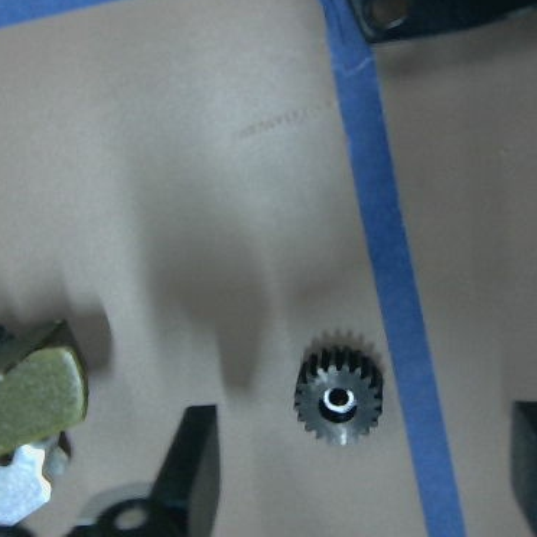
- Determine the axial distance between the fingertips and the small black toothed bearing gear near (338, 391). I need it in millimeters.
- The remaining forward travel before the fingers are even with the small black toothed bearing gear near (338, 391) is 6mm.
